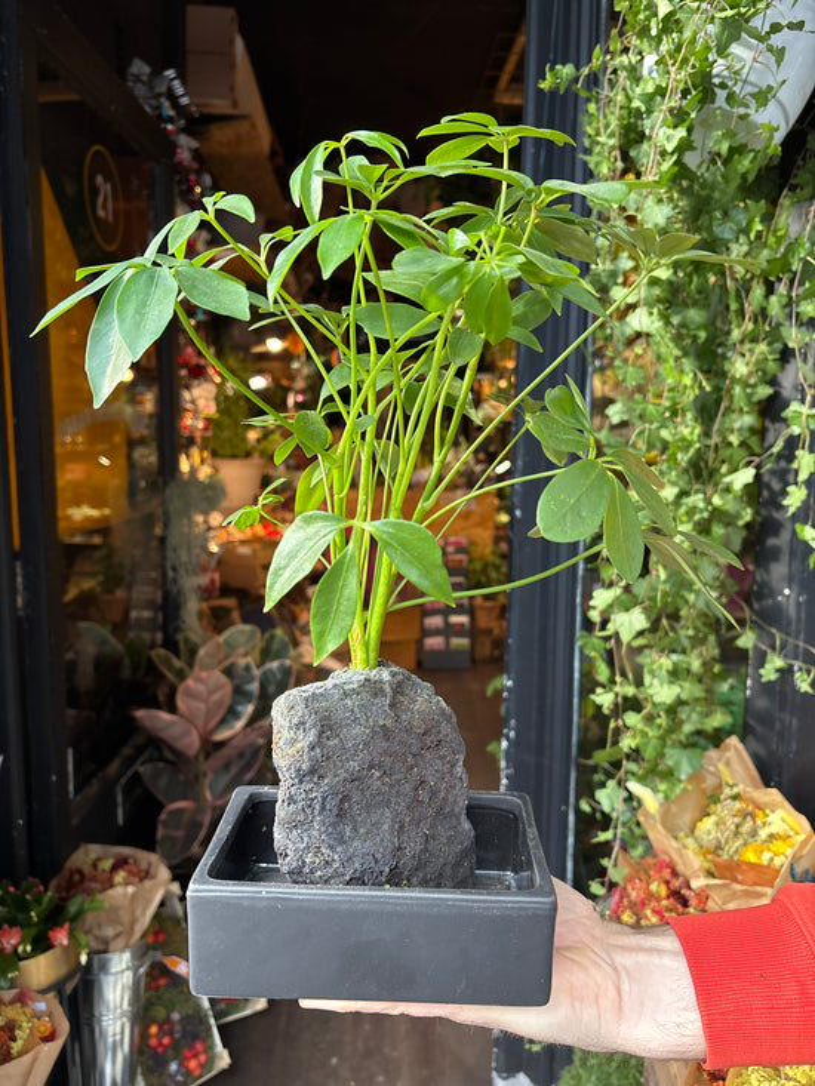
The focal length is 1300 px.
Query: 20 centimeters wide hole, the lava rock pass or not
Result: Yes.
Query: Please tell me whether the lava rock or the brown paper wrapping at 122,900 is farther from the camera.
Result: The brown paper wrapping.
